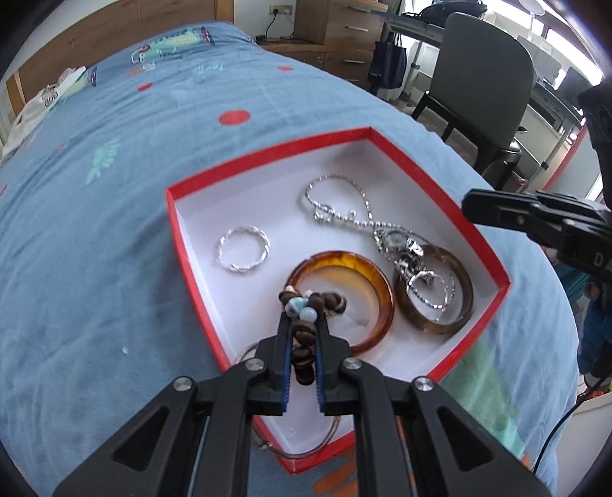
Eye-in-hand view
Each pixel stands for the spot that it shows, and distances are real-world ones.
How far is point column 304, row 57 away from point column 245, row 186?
141.2 cm.

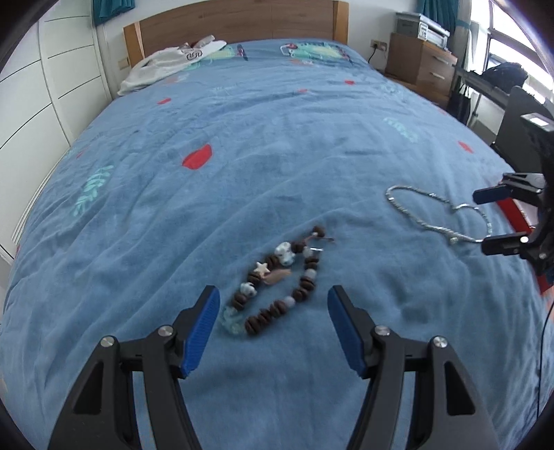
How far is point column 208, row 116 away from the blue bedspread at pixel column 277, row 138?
15.3 cm.

